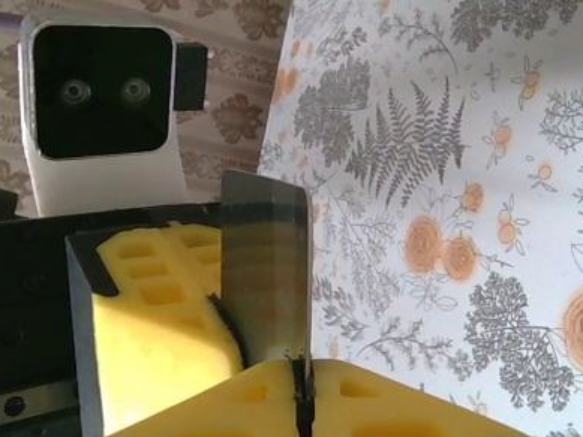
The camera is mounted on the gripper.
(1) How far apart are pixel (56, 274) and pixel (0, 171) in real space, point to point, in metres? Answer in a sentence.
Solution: The straight-line distance between pixel (56, 274) and pixel (0, 171) is 0.574 m.
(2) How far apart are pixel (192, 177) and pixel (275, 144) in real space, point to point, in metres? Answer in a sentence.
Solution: The straight-line distance between pixel (192, 177) and pixel (275, 144) is 0.139 m.
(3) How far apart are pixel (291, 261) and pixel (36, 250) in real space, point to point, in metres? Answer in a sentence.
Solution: The straight-line distance between pixel (291, 261) and pixel (36, 250) is 0.114 m.
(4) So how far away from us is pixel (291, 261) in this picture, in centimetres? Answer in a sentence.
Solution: The distance between the lens and pixel (291, 261) is 9.1 cm.
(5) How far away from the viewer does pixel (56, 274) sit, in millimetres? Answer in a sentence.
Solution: Along the camera's viewing axis, pixel (56, 274) is 179 mm out.
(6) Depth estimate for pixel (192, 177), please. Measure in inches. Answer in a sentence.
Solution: Pixel (192, 177) is at a depth of 30.3 in.
